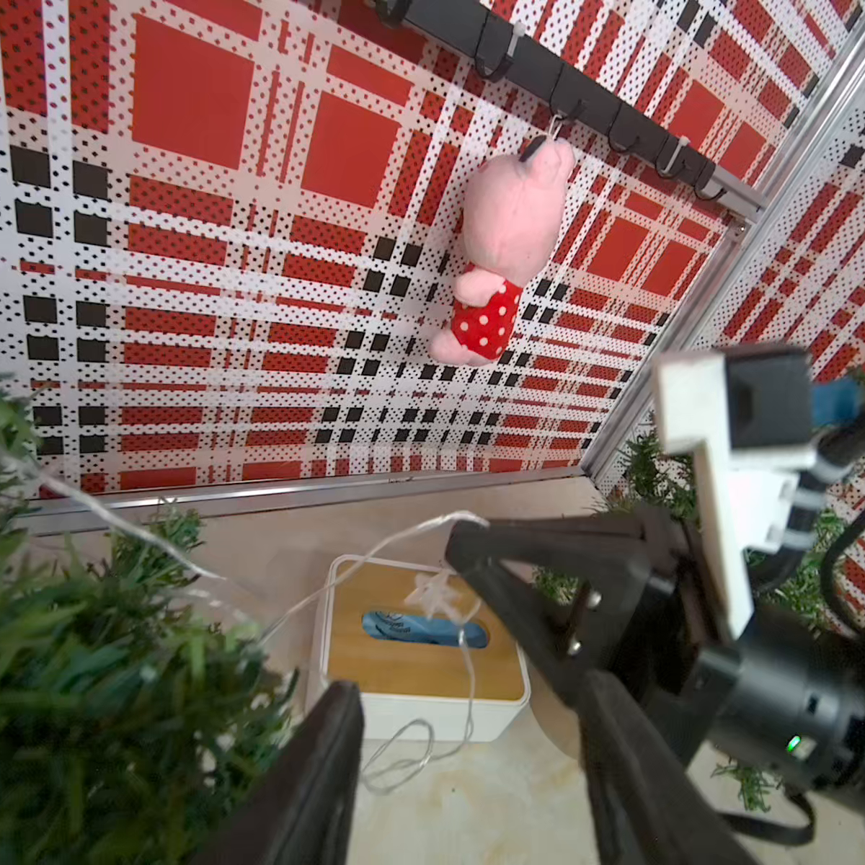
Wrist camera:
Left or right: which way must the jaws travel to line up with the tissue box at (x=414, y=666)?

Left.

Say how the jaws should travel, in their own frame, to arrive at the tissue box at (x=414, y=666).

Left by 1.7 inches, down by 9.9 inches, forward by 8.2 inches.

